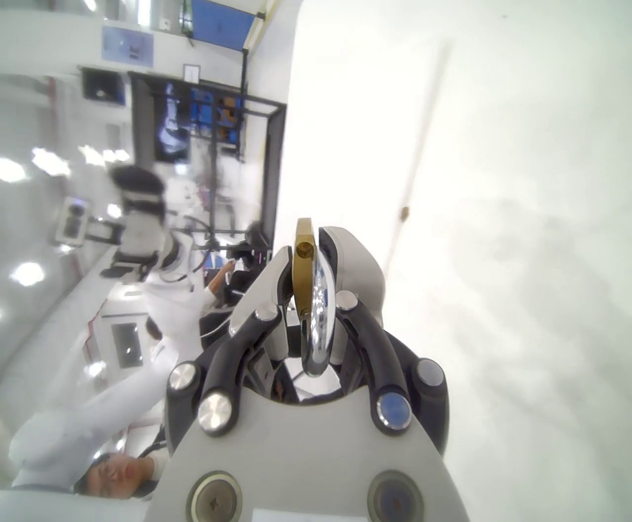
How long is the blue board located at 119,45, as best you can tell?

739 millimetres

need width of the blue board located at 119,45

502 millimetres

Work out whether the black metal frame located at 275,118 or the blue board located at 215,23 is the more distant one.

the blue board

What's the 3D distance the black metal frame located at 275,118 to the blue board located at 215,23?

3571 millimetres

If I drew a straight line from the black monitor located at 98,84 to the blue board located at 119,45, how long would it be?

704 millimetres

